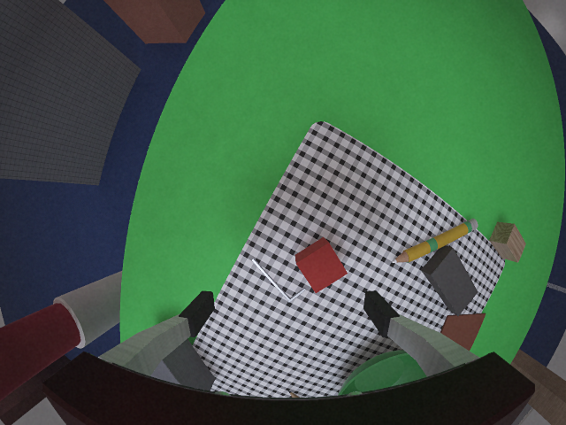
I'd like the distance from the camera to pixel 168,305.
8.4 inches
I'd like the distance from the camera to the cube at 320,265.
6.8 inches
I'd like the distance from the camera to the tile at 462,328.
7.8 inches
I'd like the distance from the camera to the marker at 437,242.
7.3 inches
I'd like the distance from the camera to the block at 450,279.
7.0 inches
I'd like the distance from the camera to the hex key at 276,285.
8.0 inches
